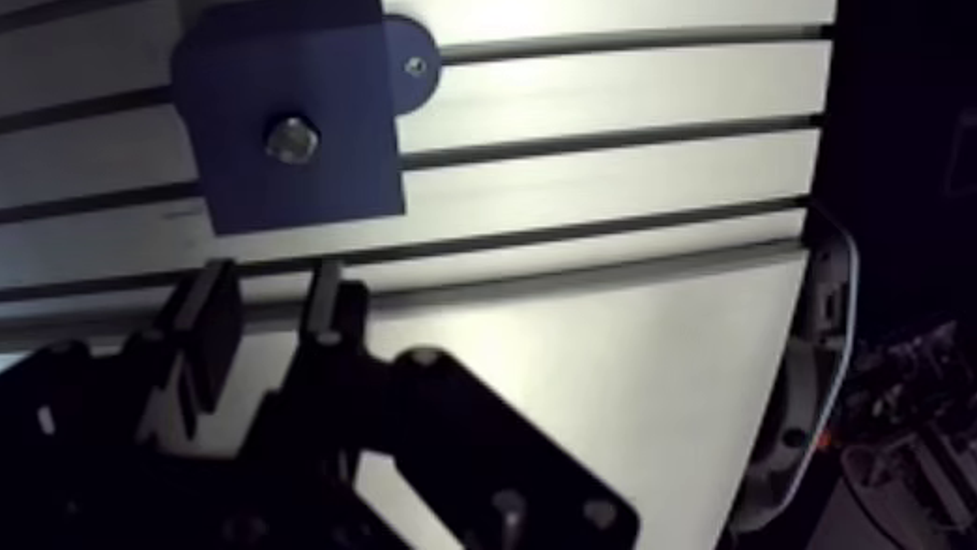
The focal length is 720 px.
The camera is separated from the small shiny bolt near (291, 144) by 248 mm.
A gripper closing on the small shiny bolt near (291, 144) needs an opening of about 17 mm.
